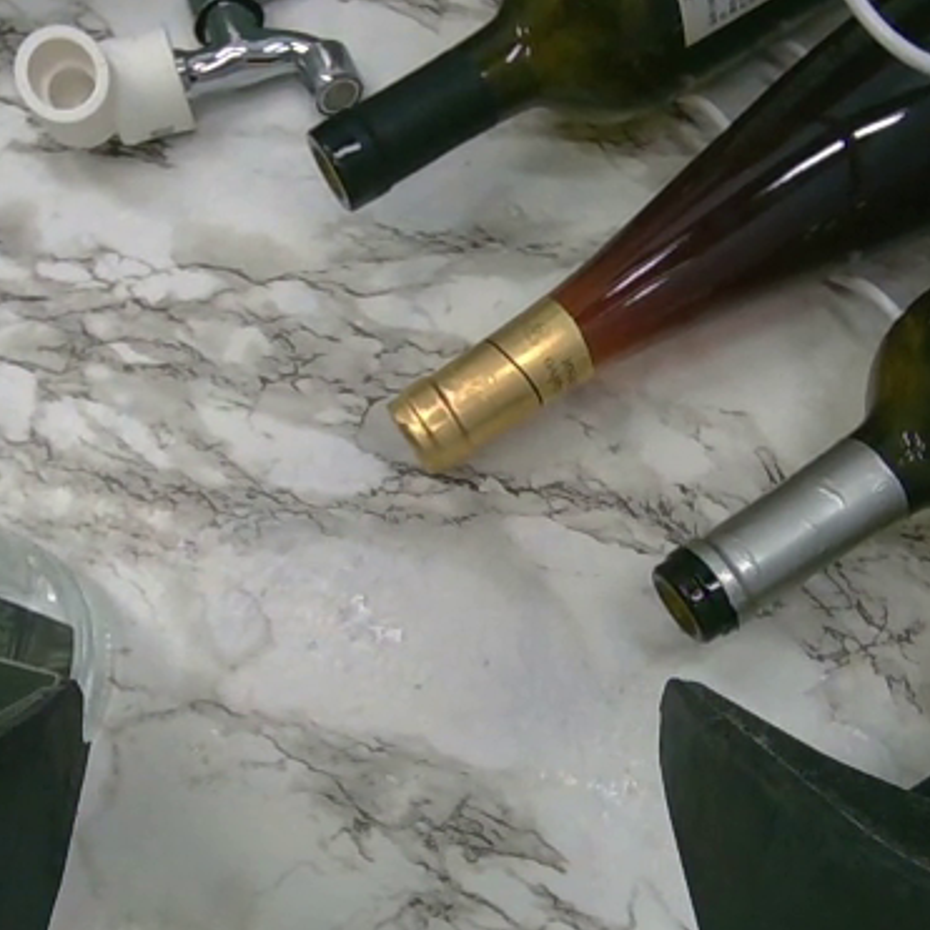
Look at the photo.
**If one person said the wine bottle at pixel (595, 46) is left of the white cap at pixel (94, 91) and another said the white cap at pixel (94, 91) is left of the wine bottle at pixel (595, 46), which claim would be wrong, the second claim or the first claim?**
the first claim

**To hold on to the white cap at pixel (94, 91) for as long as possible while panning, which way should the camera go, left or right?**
left

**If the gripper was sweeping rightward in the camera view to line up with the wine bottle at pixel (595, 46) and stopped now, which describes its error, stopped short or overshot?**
stopped short

